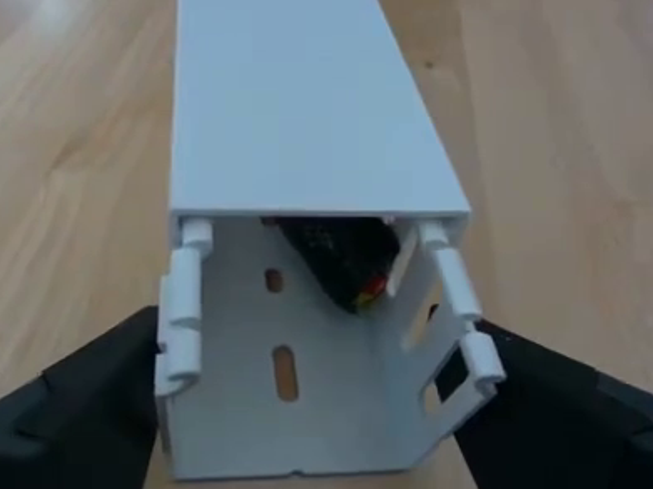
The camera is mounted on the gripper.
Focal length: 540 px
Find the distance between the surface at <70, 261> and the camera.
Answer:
Roughly 12.7cm from the viewpoint.
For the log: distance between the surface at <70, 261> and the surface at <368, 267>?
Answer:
About 7.3cm apart.
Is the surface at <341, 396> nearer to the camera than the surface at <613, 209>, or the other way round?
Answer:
The surface at <341, 396>, by the look of it.
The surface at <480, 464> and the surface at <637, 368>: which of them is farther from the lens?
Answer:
The surface at <637, 368>, it's more distant.
